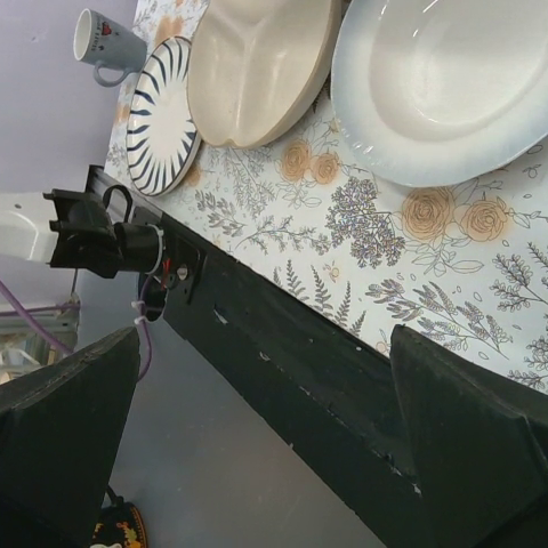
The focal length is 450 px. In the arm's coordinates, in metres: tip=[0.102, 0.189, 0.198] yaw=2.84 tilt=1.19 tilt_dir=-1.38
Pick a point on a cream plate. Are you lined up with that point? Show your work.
Cream plate: at (262, 54)
Spot straight below the gripper: (502, 329)
Error right in the image: about -0.187 m
Error up in the image: about 0.249 m
Image right, in the arm's axes = (cos(yaw), sin(yaw)) = (cos(2.84), sin(2.84)) = (-0.955, 0.297)
Image up, in the arm's axes = (-sin(yaw), cos(yaw)) = (-0.297, -0.955)
Move = error right * image right + error up * image up = -0.187 * (-0.955, 0.297) + 0.249 * (-0.297, -0.955) = (0.105, -0.293) m
New position = tip + move = (0.102, 0.189) + (0.105, -0.293) = (0.207, -0.104) m
Distance to move = sqrt(0.105^2 + (-0.293)^2) = 0.311 m
Lined up (within 0.02 m)? 0.311 >= 0.02, so no
